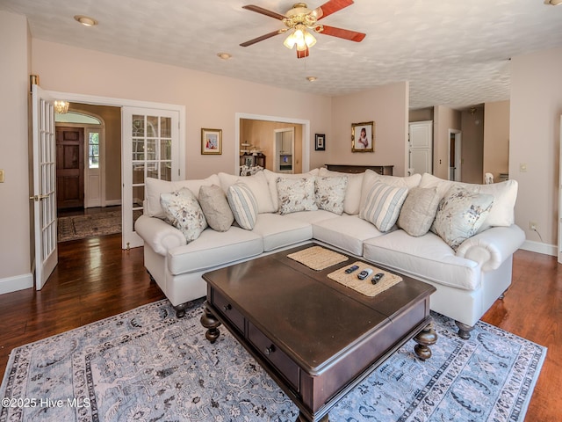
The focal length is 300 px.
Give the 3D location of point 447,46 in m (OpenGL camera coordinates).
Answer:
(1.95, 1.93, -3.51)

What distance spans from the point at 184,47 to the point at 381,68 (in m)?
2.72

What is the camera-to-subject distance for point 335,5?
84.4 inches

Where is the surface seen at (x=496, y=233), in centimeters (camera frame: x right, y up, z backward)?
(163, -17, -228)

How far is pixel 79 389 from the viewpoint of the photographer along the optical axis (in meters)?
1.62

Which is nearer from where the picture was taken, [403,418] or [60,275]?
[403,418]

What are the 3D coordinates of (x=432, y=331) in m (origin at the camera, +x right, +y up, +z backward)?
(0.89, -0.71, -1.77)

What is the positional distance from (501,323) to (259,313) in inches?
78.0

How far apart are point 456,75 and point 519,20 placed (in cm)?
190

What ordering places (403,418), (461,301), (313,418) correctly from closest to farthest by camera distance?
(313,418)
(403,418)
(461,301)

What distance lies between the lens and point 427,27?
3027 mm

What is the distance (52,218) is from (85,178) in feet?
16.5

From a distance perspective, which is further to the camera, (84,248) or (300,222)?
(84,248)

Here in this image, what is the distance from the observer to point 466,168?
824 cm

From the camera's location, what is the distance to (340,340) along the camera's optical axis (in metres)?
1.25

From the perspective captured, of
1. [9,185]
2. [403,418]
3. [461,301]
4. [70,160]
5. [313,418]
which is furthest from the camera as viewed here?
[70,160]

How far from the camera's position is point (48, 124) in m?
3.14

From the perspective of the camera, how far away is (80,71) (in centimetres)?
366

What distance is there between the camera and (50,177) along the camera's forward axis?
3.24 metres

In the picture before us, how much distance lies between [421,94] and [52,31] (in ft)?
19.7

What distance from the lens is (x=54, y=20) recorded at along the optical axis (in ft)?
9.62

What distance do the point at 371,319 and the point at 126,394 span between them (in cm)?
133
